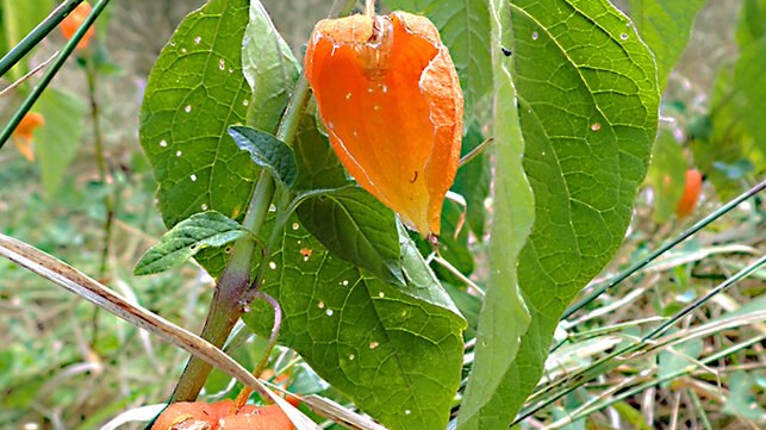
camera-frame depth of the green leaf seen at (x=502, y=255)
about 0.294 m
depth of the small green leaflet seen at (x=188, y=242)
about 0.320 m
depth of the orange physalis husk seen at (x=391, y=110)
about 0.309 m
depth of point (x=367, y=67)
about 0.310 m
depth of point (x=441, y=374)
about 0.362 m
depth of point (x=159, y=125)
about 0.377 m
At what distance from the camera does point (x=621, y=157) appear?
about 0.341 m
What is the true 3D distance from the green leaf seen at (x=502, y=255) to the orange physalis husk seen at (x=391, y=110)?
about 0.041 m
